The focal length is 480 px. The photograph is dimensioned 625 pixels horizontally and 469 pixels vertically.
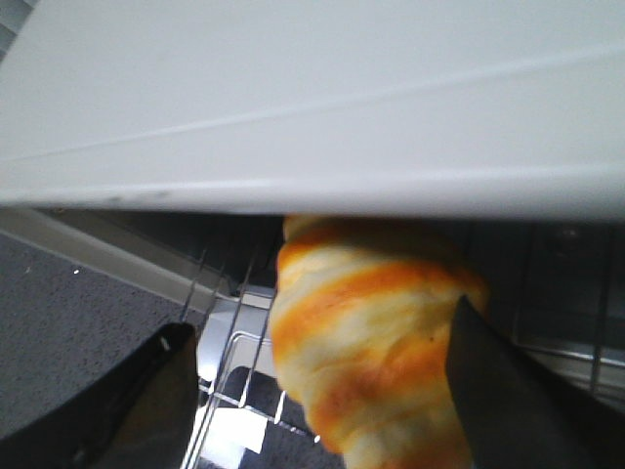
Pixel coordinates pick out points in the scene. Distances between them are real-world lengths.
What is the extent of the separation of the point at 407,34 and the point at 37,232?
222 mm

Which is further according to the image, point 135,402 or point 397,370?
point 397,370

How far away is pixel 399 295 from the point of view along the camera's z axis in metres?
0.13

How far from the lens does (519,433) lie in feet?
0.26

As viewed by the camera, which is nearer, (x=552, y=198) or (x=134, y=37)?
(x=552, y=198)

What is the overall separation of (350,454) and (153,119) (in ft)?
0.30

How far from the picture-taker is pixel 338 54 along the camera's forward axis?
69mm

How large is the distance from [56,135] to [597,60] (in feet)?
0.39

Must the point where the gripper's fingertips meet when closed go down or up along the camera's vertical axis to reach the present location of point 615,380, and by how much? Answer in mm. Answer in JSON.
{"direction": "down", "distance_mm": 26}

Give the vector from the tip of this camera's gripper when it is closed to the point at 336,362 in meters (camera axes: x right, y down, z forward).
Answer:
(0.004, 0.005, 0.011)

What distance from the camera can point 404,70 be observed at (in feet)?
0.20

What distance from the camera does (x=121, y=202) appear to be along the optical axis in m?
0.09

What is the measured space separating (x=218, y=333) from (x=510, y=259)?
17.6 centimetres

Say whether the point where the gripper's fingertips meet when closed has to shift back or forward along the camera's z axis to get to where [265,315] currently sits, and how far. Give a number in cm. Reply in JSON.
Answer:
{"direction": "forward", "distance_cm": 16.6}

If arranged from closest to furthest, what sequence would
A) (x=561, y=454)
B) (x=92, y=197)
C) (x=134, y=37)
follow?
1. (x=561, y=454)
2. (x=92, y=197)
3. (x=134, y=37)

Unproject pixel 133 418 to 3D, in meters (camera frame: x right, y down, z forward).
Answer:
(-0.030, 0.033, 0.082)

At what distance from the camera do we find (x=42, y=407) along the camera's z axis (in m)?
0.43

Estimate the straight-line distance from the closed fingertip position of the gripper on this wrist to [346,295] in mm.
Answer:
21

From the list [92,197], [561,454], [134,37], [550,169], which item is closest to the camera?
[550,169]

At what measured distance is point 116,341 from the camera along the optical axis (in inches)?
16.38

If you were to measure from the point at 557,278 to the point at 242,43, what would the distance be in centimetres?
17.9

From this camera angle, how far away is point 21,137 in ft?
0.45

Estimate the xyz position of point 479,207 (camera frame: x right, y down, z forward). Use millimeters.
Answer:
(18, -2, 50)

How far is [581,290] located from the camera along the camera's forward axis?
0.657ft

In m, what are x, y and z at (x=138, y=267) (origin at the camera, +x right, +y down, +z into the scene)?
(-0.096, 0.025, 0.271)

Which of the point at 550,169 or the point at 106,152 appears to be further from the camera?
the point at 106,152

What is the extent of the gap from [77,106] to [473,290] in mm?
115
